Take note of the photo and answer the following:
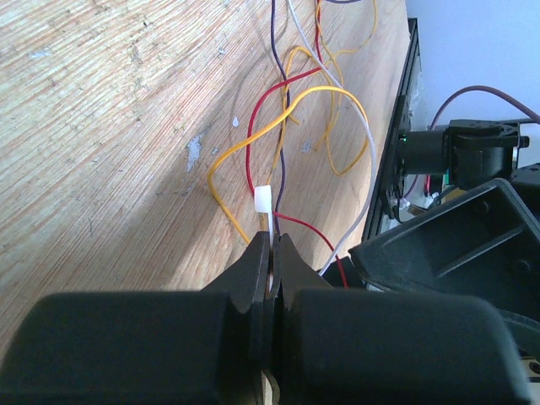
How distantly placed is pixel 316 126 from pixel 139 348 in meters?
0.245

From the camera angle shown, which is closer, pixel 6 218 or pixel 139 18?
pixel 6 218

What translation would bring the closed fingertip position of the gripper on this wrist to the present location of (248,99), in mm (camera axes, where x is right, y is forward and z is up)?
(-6, 32, 75)

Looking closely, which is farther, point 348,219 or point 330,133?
point 348,219

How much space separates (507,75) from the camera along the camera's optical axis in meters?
0.676

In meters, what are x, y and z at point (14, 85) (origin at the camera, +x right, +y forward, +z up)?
(-0.070, 0.090, 0.032)

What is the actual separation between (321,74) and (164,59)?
0.162 meters

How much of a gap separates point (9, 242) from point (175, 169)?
6.4 cm

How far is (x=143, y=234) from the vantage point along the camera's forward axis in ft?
0.416

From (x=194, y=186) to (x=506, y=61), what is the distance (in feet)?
2.534

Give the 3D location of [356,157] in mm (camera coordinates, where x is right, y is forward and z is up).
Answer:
(91, 348, 49)

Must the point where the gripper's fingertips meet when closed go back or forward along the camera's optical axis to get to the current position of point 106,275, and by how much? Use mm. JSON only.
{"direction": "back", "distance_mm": 35}

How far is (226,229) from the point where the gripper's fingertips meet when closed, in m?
0.026

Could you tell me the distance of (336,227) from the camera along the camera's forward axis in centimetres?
30.6

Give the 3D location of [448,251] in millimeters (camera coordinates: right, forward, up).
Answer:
(74, 137, -20)

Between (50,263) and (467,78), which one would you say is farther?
(467,78)

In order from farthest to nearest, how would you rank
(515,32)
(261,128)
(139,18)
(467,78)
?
(467,78)
(515,32)
(261,128)
(139,18)

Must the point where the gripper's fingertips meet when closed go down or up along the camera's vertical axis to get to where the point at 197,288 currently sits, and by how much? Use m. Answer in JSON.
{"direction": "down", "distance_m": 0.022}

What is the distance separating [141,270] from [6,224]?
4.8 cm

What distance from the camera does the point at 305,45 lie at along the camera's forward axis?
23.8 centimetres

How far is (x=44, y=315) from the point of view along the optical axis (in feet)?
0.109

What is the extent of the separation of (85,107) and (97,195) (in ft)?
0.095

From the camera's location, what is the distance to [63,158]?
0.332 ft

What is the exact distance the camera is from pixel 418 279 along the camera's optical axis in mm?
126

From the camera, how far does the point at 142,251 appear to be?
0.127 m

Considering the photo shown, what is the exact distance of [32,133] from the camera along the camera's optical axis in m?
0.094

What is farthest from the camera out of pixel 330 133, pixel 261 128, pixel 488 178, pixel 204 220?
pixel 488 178
